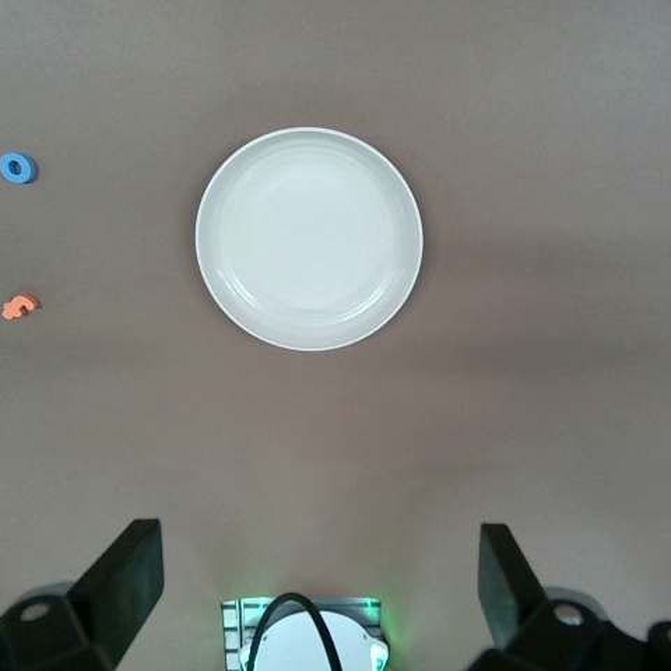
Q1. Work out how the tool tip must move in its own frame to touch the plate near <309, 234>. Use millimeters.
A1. Go 33 millimeters left, 115 millimeters up and 341 millimeters forward.

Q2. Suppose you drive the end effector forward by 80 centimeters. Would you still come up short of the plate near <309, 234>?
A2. no

